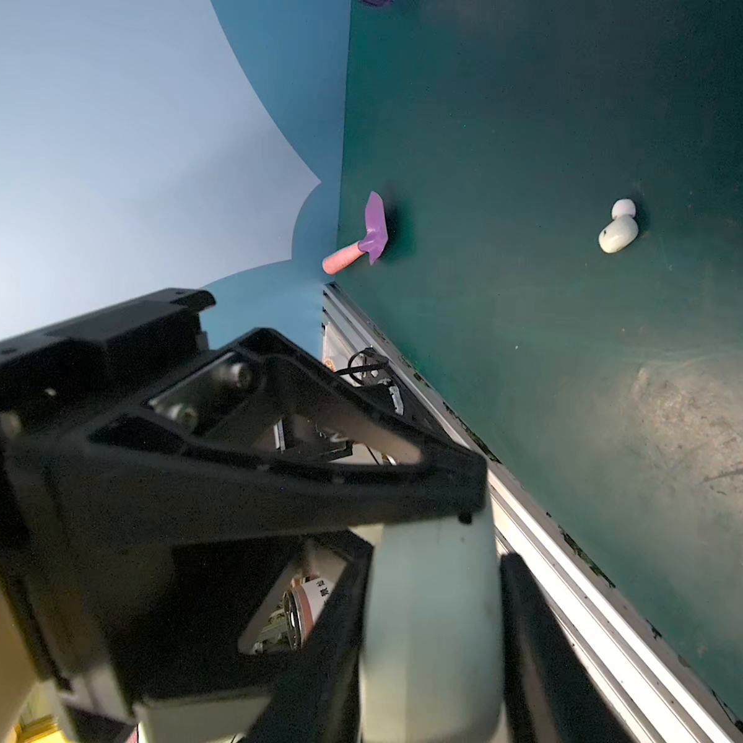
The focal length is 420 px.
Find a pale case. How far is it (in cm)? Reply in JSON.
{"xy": [434, 616], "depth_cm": 7.5}
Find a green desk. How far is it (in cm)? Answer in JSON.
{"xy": [722, 386], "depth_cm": 20.1}
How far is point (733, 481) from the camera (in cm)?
20.0
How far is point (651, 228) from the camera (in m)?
0.226
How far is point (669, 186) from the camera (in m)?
0.216
